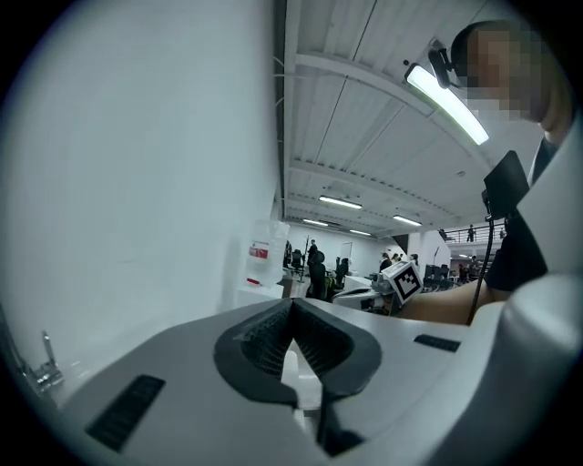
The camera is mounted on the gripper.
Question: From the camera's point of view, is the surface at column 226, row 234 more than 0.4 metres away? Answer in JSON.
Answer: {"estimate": true}

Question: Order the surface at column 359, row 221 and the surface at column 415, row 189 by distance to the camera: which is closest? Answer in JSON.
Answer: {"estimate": "surface at column 415, row 189"}

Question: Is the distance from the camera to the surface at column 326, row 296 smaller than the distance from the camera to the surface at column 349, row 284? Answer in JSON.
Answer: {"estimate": true}

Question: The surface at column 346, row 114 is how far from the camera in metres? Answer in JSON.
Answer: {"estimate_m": 1.40}

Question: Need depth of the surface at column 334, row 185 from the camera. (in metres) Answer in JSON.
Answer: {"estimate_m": 3.39}

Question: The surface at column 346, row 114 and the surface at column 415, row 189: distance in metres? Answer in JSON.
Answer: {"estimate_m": 2.53}

